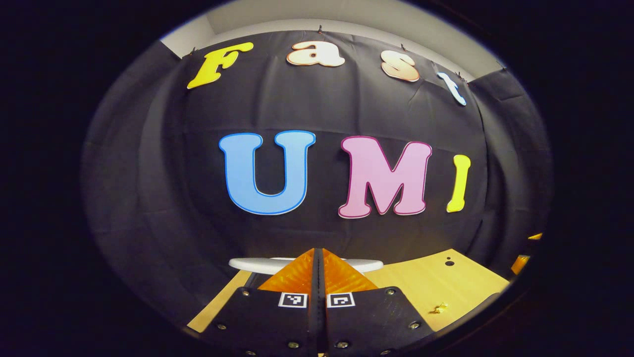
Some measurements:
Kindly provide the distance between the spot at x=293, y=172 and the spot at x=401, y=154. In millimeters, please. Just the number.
383

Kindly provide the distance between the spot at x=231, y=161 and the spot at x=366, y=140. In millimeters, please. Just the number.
469

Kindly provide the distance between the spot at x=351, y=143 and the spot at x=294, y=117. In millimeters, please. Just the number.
213

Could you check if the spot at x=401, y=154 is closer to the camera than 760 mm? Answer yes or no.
Yes.

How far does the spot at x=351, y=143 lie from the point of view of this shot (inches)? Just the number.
19.6

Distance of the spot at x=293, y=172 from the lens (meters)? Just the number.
0.506

